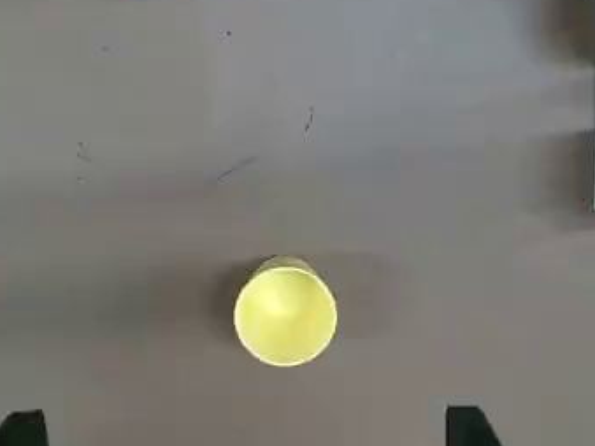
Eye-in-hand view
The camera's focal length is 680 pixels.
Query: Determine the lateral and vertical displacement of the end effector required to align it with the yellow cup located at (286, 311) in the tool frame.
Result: To center the yellow cup located at (286, 311) on the tool axis, the gripper moves 0.5 centimetres to the right and 9.7 centimetres down.
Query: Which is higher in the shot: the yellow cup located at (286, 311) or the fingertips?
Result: The yellow cup located at (286, 311) is higher in the shot.
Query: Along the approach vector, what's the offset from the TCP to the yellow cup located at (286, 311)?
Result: Counting only the direction the gripper points, the yellow cup located at (286, 311) is ahead of the jaw tips by 37.0 centimetres.
